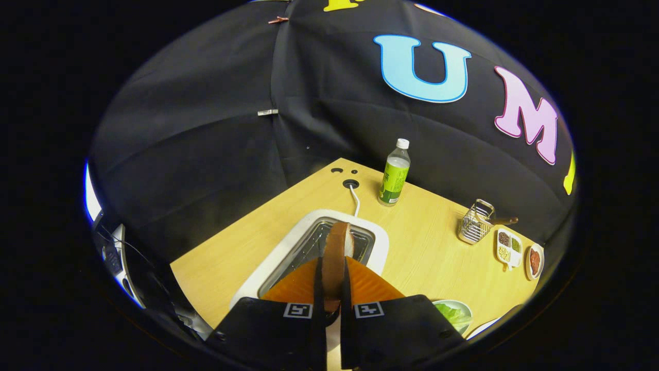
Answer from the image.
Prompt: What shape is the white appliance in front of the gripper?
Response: It is a rectangle with rounded corners.

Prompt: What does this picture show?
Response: A gripper holds a brown item over a white appliance with a dark inside on a wooden table, with a bottle, a wire basket and dishes of food nearby and a black curtain behind.

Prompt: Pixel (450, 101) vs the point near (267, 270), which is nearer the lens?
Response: point near (267, 270)

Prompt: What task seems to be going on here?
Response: Preparing or cooking food

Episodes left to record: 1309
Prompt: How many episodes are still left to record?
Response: 1309 episodes

